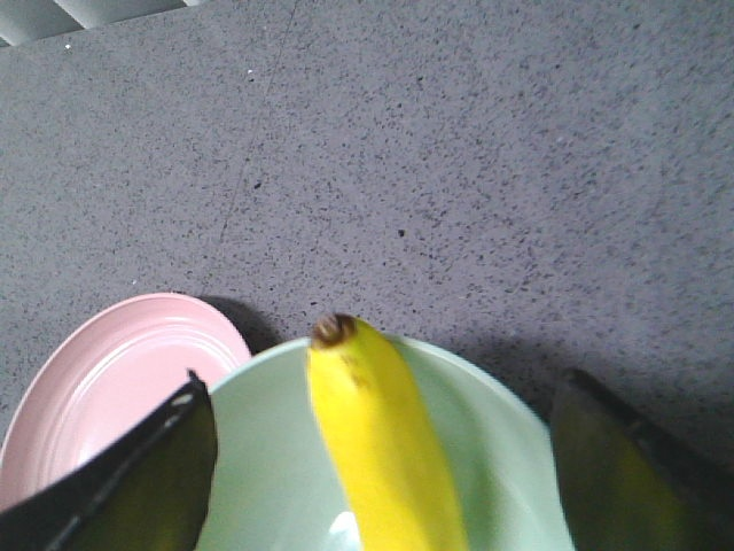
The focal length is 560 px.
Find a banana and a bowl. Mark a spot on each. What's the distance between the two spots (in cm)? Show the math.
Banana: at (371, 413), depth ≈ 18.2 cm
Bowl: at (276, 493), depth ≈ 26.7 cm
Gap across the image ≈ 7.5 cm
Depth gap = 26.7 - 18.2 = 8.5 cm
Straight-line distance = √(gap across the image² + depth gap²) = √(7.5² + 8.5²) = 11.3 cm
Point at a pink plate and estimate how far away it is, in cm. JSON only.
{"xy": [118, 366], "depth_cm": 39.0}
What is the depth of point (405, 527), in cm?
19.2
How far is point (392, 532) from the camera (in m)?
0.19
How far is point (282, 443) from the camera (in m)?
0.27
